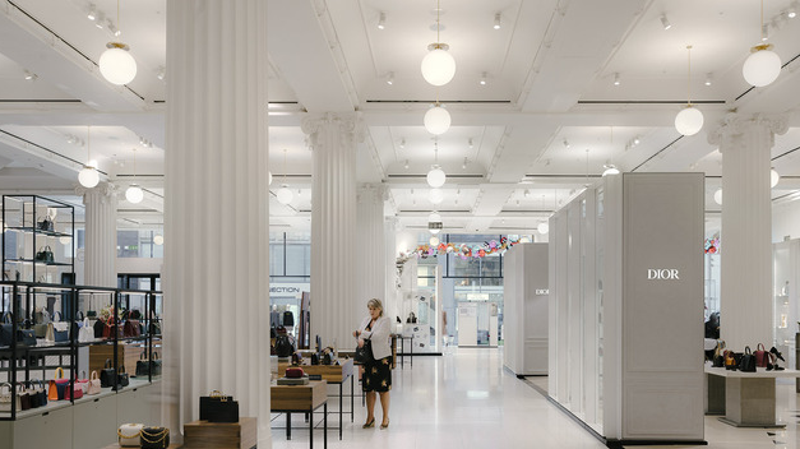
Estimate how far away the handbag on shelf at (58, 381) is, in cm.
761.7
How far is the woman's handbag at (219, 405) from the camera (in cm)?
546.1
